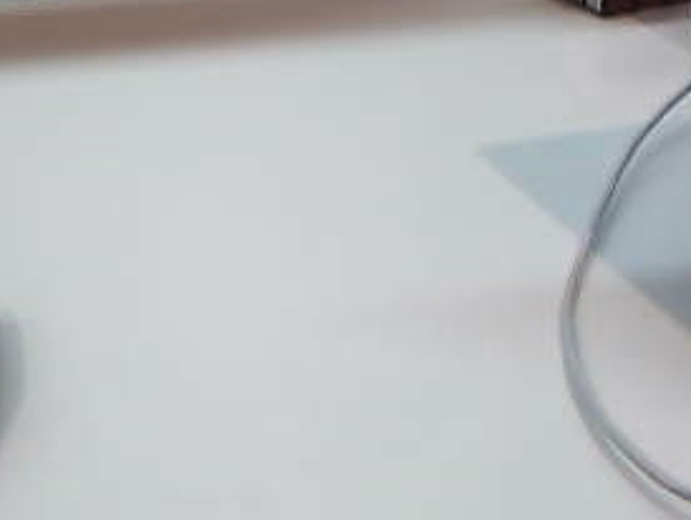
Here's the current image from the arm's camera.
How far away from the viewer does the surface at (172, 516) sit? No need to be exact. Tell me briefly. Answer: The surface at (172, 516) sits 33 cm from the camera.
What's the range from the camera to the surface at (679, 437)? No need to be exact. Use a full sentence. Answer: From the viewpoint of this photo, the surface at (679, 437) is 36 cm away.
depth from camera for the surface at (445, 496)
No need to be exact. Tell me briefly. Answer: The surface at (445, 496) is at a depth of 33 cm.
Identify whichever of the surface at (306, 374) and the surface at (84, 137) lies farther from the camera. Use a full sentence. Answer: Out of the surface at (306, 374) and the surface at (84, 137), the one further from the camera is the surface at (84, 137).
i need the depth for the surface at (482, 415)
No need to be exact. Tell me briefly. Answer: The camera depth at the surface at (482, 415) is 37 cm.
Say the depth of the surface at (540, 415). No need to be exact. Use a full sentence. Answer: The distance from the camera to the surface at (540, 415) is 37 cm.
